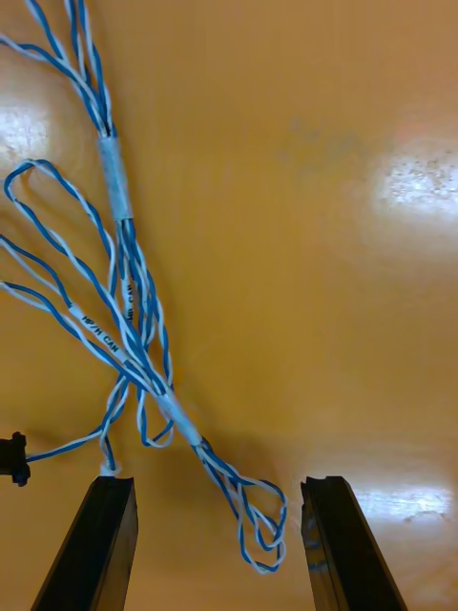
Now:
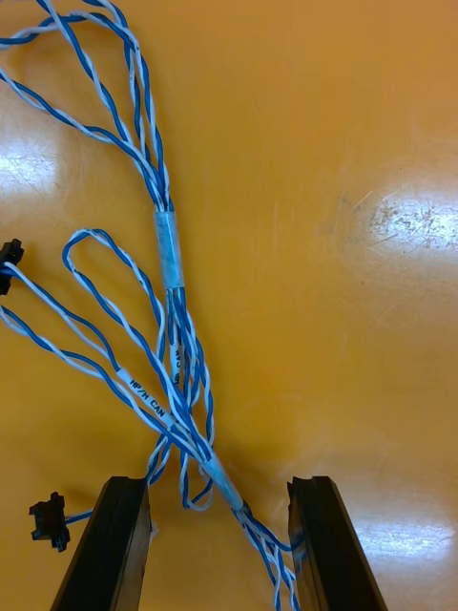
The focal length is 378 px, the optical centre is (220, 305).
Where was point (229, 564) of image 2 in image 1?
[195, 503]
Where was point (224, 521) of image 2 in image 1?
[188, 461]
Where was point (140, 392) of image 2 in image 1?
[93, 328]
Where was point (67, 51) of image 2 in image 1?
out of view
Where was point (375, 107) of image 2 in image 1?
[329, 19]
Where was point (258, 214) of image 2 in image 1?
[207, 140]
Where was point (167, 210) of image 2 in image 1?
[110, 136]
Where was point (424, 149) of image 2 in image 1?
[383, 65]
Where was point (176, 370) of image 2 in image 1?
[128, 306]
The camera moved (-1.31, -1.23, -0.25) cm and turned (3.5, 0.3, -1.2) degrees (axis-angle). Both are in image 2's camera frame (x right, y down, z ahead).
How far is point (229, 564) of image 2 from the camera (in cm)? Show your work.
Match in image 1: (195, 503)
Lens distortion: too large to triangulate
Estimated depth ≈ 12.3 cm
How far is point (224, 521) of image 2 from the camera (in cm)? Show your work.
Match in image 1: (188, 461)
Lens distortion: small
Without the rotation = (188, 461) rotated by (-3.5, -0.3, 1.2) degrees = (181, 488)
Parallax in x = 181 − 224 = -43 px
Pixels from centre = 181 − 220 = -39 px
Depth = (focal length × move right − pixels from centre × move ahead) / parallax = (378 × (-1.31) − (-39) × (-0.25)) / (-43) = (-495.18 − 9.75) / (-43) = -504.93 / (-43) = 11.7 cm
